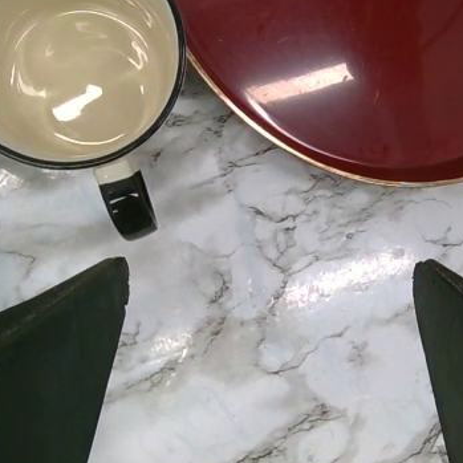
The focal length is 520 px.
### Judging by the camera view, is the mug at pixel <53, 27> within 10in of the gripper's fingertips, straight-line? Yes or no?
yes

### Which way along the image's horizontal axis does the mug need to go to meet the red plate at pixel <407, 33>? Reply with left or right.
right

